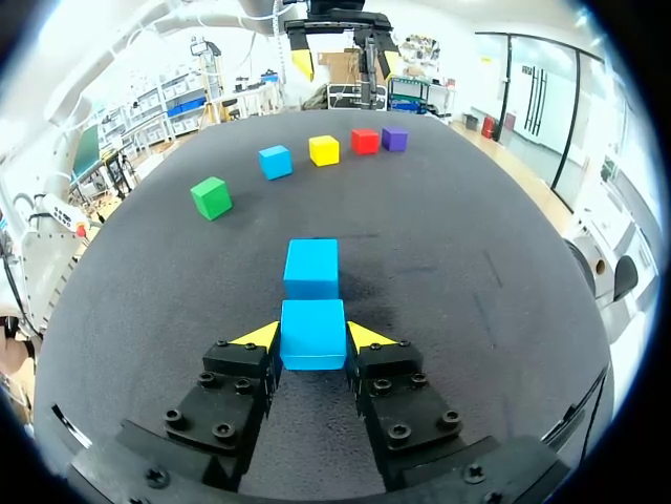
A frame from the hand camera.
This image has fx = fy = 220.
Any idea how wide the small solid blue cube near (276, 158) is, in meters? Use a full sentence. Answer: A gripper closing on the small solid blue cube near (276, 158) needs an opening of about 0.036 meters.
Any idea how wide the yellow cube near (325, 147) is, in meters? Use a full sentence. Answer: A gripper closing on the yellow cube near (325, 147) needs an opening of about 0.037 meters.
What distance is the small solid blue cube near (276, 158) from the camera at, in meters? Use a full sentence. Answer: The small solid blue cube near (276, 158) is at a depth of 0.238 meters.
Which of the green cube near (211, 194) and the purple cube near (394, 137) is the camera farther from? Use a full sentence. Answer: For the green cube near (211, 194) versus the purple cube near (394, 137), the deeper object is the purple cube.
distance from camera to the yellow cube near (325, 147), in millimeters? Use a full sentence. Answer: Seen from the camera, the yellow cube near (325, 147) lies at a depth of 257 millimeters.
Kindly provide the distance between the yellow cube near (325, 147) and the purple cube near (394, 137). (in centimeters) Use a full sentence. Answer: The real-world distance between the yellow cube near (325, 147) and the purple cube near (394, 137) is approximately 11.6 centimeters.
